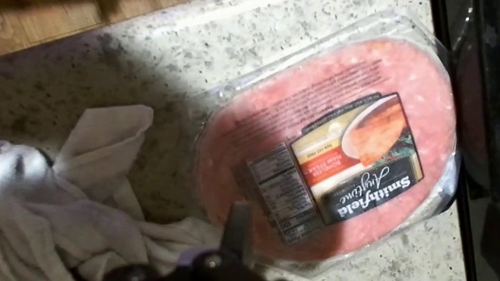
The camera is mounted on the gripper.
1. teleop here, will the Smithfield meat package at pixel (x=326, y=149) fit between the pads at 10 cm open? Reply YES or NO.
NO
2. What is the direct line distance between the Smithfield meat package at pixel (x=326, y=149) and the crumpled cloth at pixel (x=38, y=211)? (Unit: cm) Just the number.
20.2
